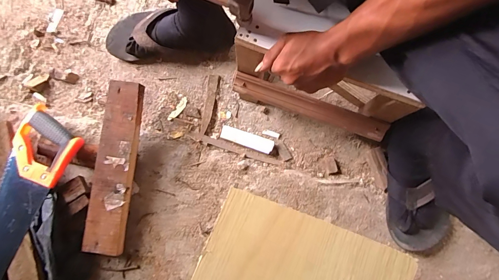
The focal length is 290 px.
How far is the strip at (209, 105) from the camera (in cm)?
63.0
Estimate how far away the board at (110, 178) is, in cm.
53.1
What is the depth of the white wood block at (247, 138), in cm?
60.5
